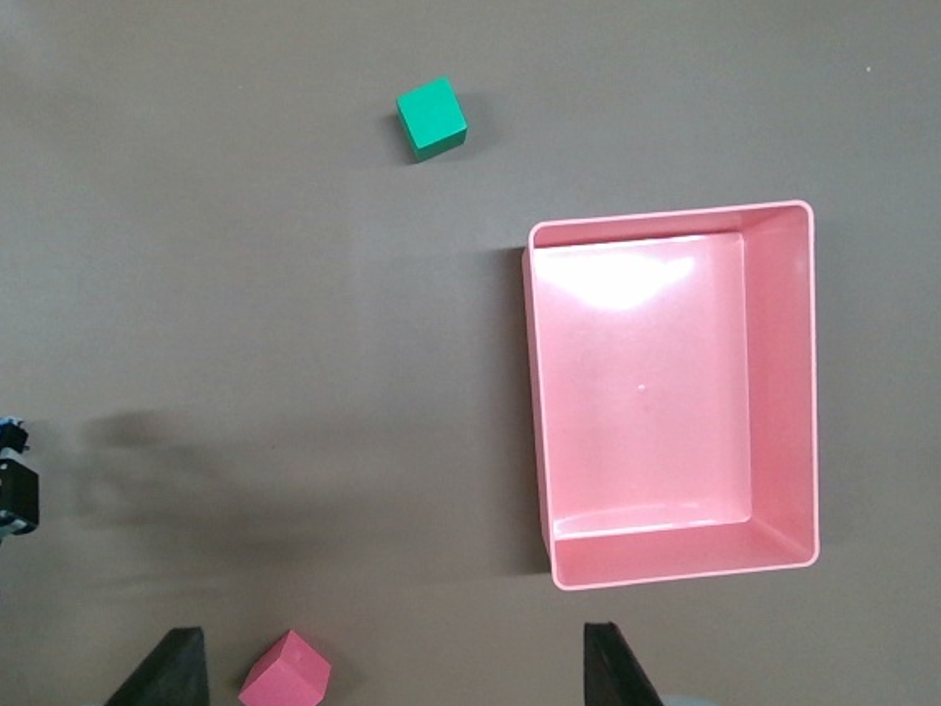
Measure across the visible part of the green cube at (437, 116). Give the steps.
Real size ≈ 5.1 cm
Endpoints: (406, 130), (459, 107)
Size in the image = √((459 − 406)² + (130 − 107)²) = 58 px
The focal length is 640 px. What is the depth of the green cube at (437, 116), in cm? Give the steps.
Depth = focal length × real size / size in the image = 640 × 5.1 / 58 = 56.3 cm
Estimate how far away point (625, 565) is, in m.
0.60
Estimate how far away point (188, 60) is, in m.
0.60
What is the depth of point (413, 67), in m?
0.60
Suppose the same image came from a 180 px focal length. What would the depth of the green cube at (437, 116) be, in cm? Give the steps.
Depth = focal length × real size / size in the image = 180 × 5.1 / 58 = 15.8 cm
